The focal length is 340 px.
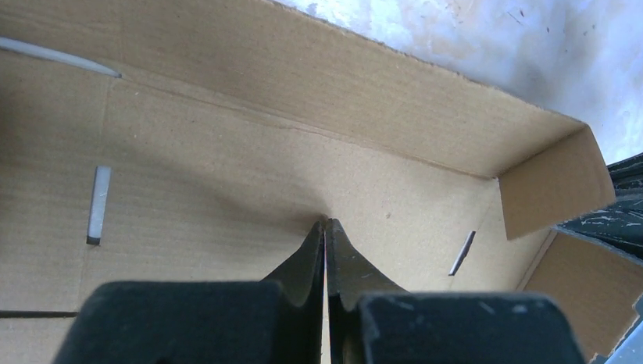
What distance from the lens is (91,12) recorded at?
0.320ft

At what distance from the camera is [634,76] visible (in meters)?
0.184

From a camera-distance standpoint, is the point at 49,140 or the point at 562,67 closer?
the point at 49,140

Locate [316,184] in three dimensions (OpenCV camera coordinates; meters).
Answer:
(-0.002, 0.001, 0.142)

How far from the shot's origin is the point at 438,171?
15.9 cm

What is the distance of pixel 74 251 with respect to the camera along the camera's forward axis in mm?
121

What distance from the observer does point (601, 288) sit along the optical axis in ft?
0.564

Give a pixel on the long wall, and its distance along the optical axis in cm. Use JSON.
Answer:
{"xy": [366, 98], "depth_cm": 12.9}

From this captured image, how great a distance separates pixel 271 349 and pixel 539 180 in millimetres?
156

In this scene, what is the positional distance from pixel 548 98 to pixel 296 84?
135 millimetres

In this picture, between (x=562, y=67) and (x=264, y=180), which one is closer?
(x=264, y=180)

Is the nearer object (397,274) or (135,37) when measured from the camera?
(135,37)

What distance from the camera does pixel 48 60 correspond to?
100 mm

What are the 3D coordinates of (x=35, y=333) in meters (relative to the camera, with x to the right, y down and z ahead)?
(-0.107, 0.056, 0.126)

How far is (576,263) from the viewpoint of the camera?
185 mm

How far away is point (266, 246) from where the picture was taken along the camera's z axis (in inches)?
5.70

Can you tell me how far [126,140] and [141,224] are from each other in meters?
0.032

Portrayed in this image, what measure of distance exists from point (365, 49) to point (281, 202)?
0.221 feet
